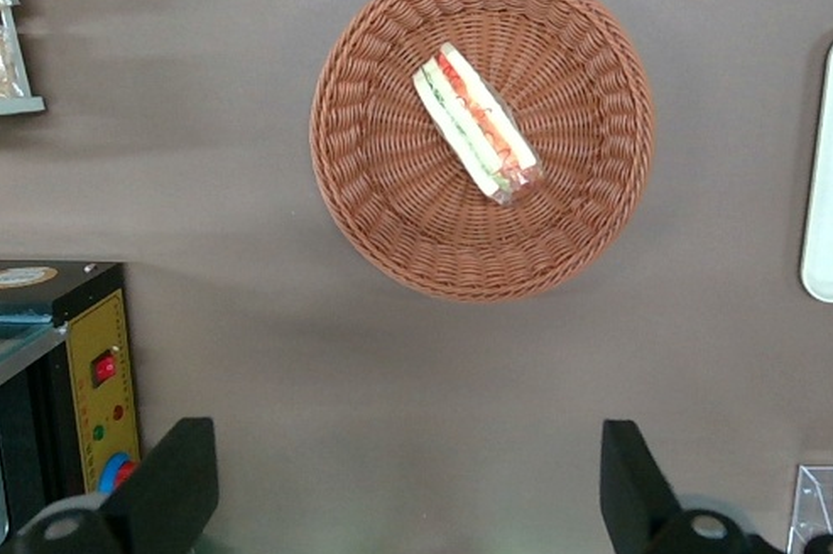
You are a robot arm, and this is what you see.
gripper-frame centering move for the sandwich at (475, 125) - 1.0 inches to the right and 2.6 inches up
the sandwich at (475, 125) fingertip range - 14.7 inches
